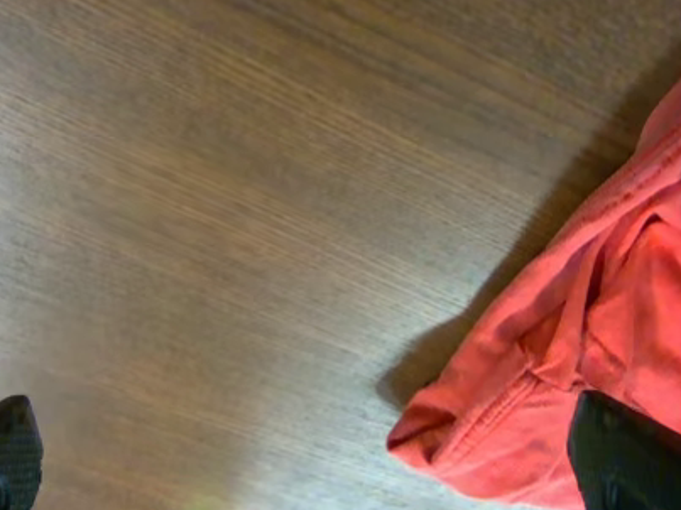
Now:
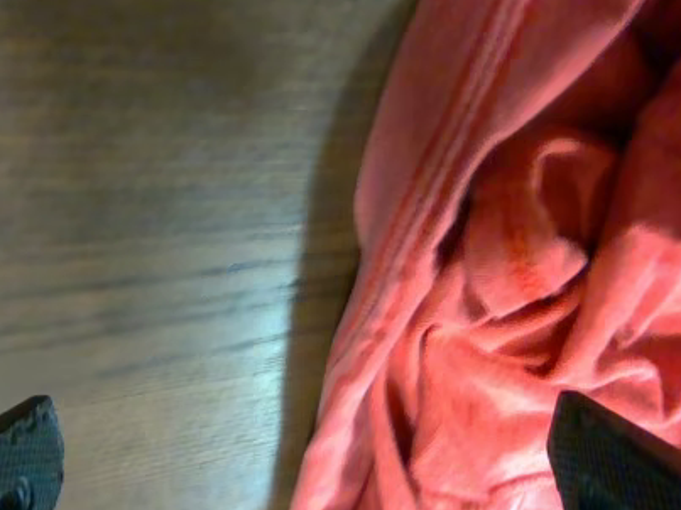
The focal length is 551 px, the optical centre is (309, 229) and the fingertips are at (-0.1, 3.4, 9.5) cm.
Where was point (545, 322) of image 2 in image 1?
out of view
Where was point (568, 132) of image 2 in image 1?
out of view
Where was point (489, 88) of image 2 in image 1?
out of view
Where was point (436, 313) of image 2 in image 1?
[670, 202]
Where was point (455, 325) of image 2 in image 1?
[676, 221]
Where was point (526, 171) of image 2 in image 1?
out of view
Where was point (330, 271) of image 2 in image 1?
[610, 154]
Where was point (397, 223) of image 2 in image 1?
[677, 130]
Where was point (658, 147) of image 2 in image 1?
out of view
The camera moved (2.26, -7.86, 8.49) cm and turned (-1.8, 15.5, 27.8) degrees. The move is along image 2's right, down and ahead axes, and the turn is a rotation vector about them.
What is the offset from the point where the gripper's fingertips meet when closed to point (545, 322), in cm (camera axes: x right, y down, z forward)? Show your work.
Same point in image 1: out of view, so can't triangulate
Depth ≈ 13.1 cm
Right of the camera = (x − centre x) × depth / focal length = (545 − 309) × 13.1 / 551 = 5.6 cm
Down from the camera = (y − centre y) × depth / focal length = (322 − 229) × 13.1 / 551 = 2.2 cm
From the fingertips = (right, down, depth) − fingertips = (5.6, 2.2, 13.1) − (-0.1, 3.4, 9.5) = (5.7, -1.2, 3.6) cm
Between the fingers? no
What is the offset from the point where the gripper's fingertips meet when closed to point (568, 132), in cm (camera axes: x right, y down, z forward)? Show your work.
Same point in image 1: out of view, so can't triangulate
Depth ≈ 12.0 cm
Right of the camera = (x − centre x) × depth / focal length = (568 − 309) × 12.0 / 551 = 5.6 cm
Down from the camera = (y − centre y) × depth / focal length = (132 − 229) × 12.0 / 551 = -2.1 cm
From the fingertips = (right, down, depth) − fingertips = (5.6, -2.1, 12.0) − (-0.1, 3.4, 9.5) = (5.7, -5.5, 2.5) cm
Between the fingers? no
